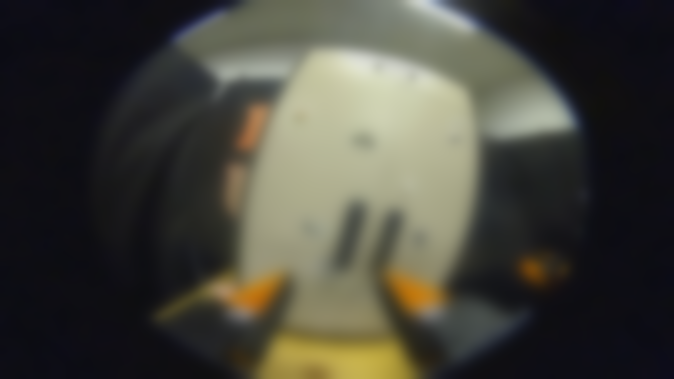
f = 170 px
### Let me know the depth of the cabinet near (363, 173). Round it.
Roughly 35 centimetres.

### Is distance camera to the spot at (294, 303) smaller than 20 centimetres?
No

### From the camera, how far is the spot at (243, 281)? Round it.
I'd say 34 centimetres.

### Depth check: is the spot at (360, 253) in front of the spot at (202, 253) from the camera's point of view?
Yes

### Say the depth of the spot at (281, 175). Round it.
Looks like 34 centimetres.

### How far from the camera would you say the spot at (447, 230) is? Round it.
I'd say 35 centimetres.

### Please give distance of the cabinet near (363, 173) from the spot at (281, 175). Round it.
I get 17 centimetres.

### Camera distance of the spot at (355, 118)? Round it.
The camera is 35 centimetres from the spot at (355, 118).

